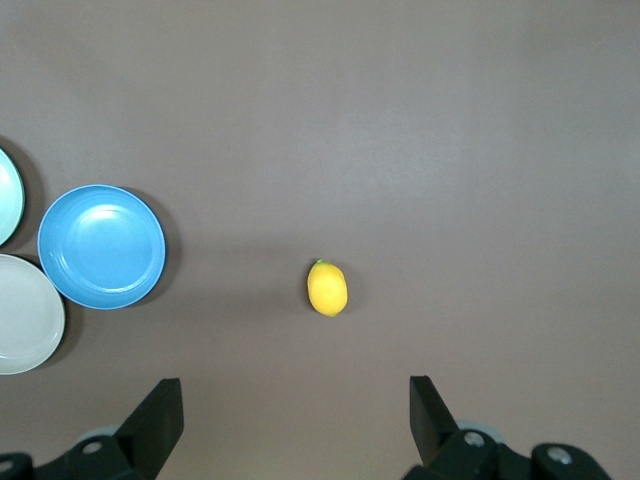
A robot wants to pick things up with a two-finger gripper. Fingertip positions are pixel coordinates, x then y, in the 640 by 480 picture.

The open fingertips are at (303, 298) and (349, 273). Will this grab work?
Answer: Yes

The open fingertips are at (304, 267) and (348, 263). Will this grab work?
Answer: No

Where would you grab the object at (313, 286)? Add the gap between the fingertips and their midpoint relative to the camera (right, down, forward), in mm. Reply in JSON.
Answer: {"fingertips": [[301, 289], [351, 286]], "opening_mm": 78, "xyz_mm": [7, 72, 604]}

